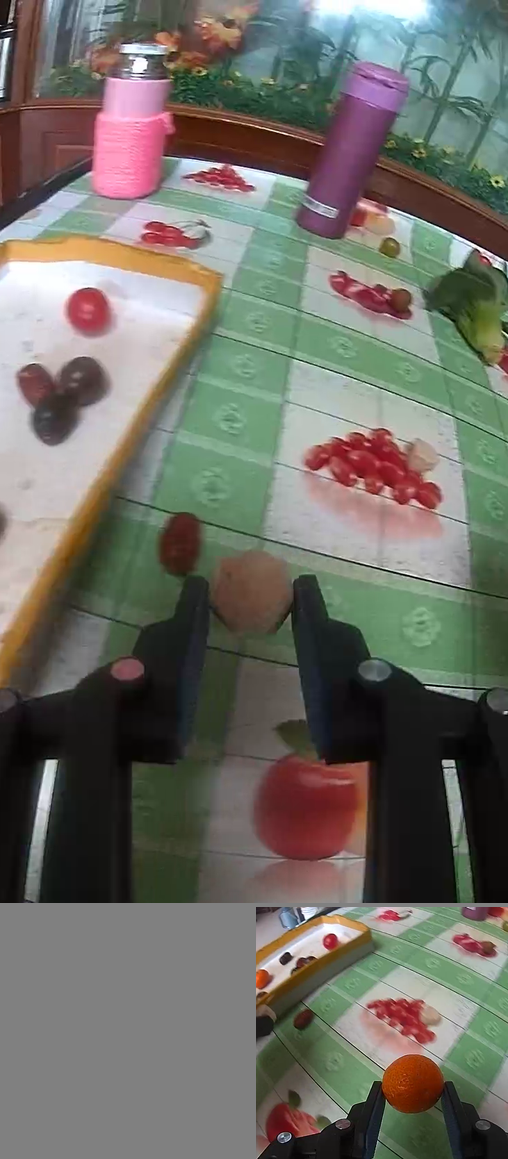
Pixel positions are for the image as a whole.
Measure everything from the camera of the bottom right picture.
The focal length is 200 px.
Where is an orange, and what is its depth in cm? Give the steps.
Location: (413, 1087)
Endpoints: (387, 1100), (438, 1067)
Size in pixels = sqrt((438 - 387)^2 + (1100 - 1067)^2) = 61 px
Real size ≈ 3.3 cm
Distance = focal length * real size / size in pixels = 200 * 3.3 / 61 = 10.8 cm
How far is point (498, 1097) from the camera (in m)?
0.190
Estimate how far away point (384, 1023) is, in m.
0.235
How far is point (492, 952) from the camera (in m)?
0.317
